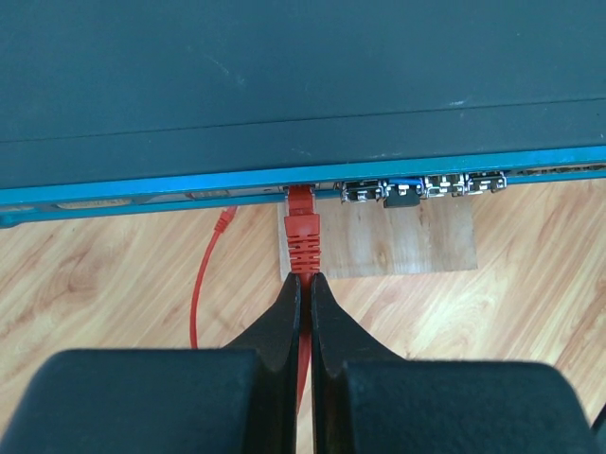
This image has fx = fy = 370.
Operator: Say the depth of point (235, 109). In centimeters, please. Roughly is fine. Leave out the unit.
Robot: 12
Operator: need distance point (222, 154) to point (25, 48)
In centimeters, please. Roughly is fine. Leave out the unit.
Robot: 8
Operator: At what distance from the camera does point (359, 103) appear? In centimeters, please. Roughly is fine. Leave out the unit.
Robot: 12
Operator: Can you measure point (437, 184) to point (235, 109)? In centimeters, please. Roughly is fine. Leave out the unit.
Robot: 7
